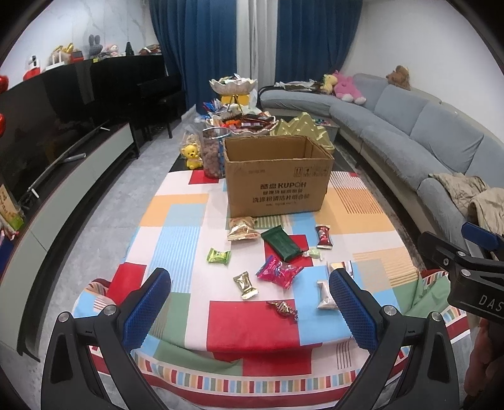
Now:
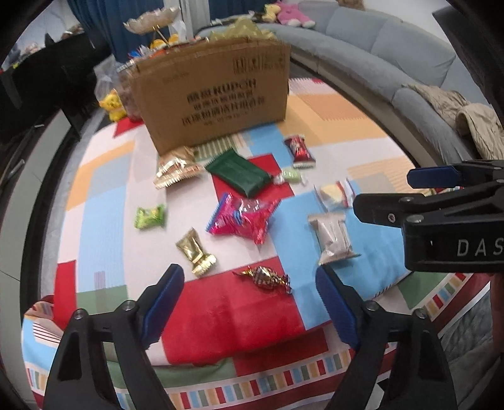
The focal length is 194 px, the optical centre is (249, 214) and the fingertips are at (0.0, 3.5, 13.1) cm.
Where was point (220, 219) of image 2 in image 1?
[266, 270]
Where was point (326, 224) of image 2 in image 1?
[327, 286]
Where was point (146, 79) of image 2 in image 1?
[239, 167]
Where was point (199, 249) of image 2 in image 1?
[250, 284]
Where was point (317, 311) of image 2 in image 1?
[309, 336]
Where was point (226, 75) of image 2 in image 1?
[288, 176]
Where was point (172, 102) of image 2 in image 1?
[250, 186]
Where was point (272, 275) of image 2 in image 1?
[288, 308]
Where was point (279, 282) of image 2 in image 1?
[291, 312]
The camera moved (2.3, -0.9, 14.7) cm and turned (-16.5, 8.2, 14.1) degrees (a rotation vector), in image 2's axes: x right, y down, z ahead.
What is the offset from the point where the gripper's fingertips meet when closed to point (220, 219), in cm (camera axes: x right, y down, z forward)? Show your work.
Match in image 1: (266, 270)
Lens distortion: small
With the camera's turn undone = (266, 270) rotated by (16.5, -8.2, -14.1) degrees = (244, 211)
Shift in x = 244 − 220 = 24 px
Pixels from centre = 244 − 249 = -5 px
Depth = (focal length × move right − pixels from centre × move ahead) / shift = (194 × 2.3 − (-5) × 14.7) / 24 = (446.2 − (-73.5)) / 24 = 519.7 / 24 = 21.7 cm
Right of the camera = (x − centre x) × depth / focal length = (220 − 249) × 21.7 / 194 = -3.2 cm
Down from the camera = (y − centre y) × depth / focal length = (219 − 214) × 21.7 / 194 = 0.6 cm
Offset = (right, down, depth) − fingertips = (-3.2, 0.6, 21.7) − (0.0, 3.5, 13.1) = (-3.2, -2.9, 8.6) cm
Between the fingers? no
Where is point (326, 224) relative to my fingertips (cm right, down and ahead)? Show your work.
Match in image 1: (327, 286)
Lens distortion: too large to triangulate
Depth ≈ 20.1 cm
Right of the camera ≈ 8.4 cm
Down from the camera ≈ 1.1 cm
Offset = (right, down, depth) − fingertips = (8.4, 1.1, 20.1) − (0.0, 3.5, 13.1) = (8.4, -2.4, 7.0) cm
Between the fingers? no
